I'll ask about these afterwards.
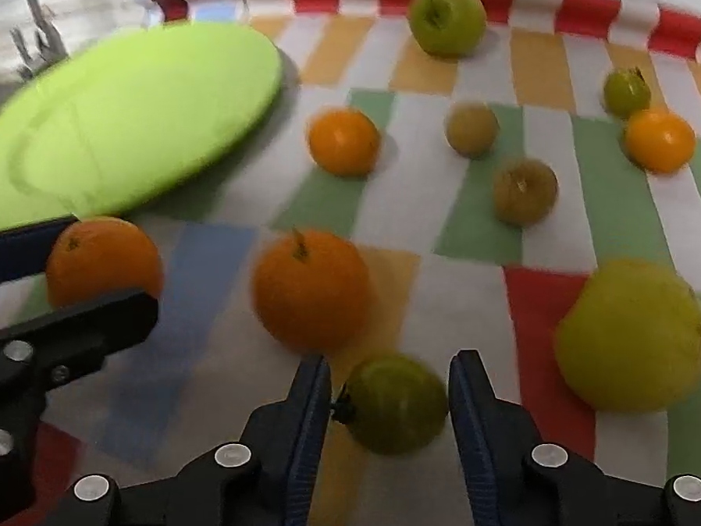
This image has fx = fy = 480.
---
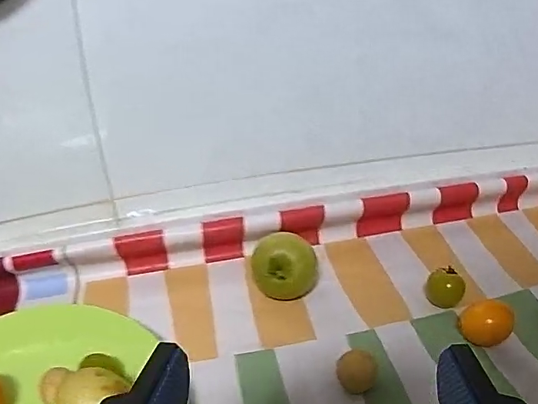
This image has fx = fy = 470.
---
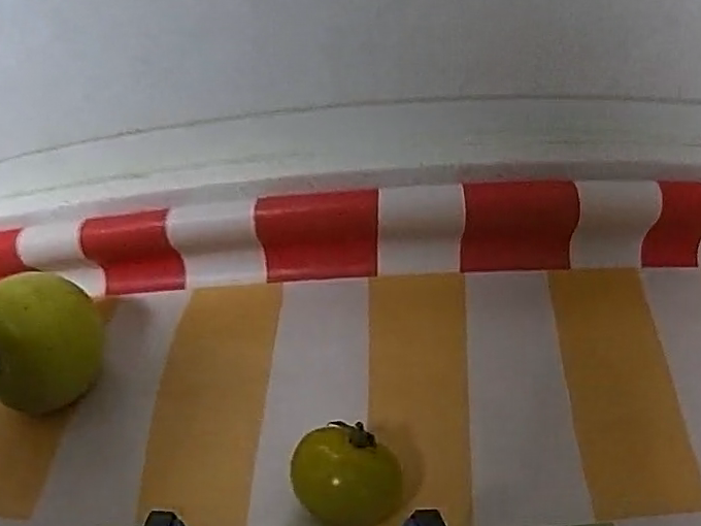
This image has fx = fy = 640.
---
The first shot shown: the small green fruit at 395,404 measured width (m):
0.028
